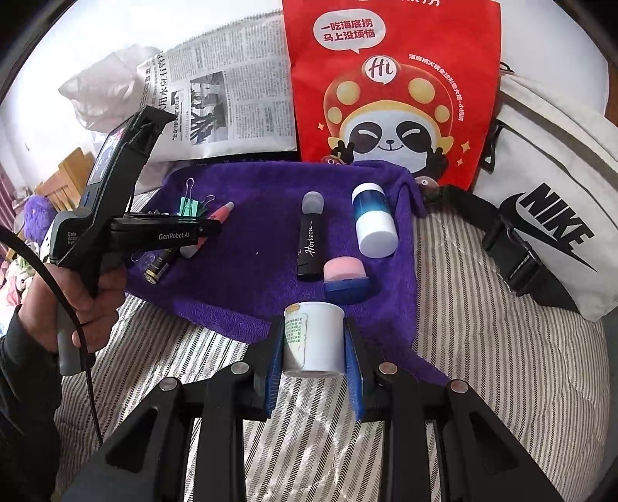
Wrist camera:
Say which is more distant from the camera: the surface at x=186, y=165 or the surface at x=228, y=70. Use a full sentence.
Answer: As for the surface at x=186, y=165 and the surface at x=228, y=70, the farther away is the surface at x=186, y=165.
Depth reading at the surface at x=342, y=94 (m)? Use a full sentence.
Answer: The surface at x=342, y=94 is at a depth of 0.211m.
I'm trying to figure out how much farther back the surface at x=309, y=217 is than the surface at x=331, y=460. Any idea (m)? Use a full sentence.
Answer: Relative to the camera, the surface at x=309, y=217 is deeper than the surface at x=331, y=460 by 0.124m.
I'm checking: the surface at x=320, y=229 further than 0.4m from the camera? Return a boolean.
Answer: false
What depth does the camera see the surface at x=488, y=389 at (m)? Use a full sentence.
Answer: The surface at x=488, y=389 lies at roughly 0.129m from the camera.
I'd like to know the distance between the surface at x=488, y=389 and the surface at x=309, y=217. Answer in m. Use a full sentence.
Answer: The segment joining the surface at x=488, y=389 and the surface at x=309, y=217 has a length of 0.231m.
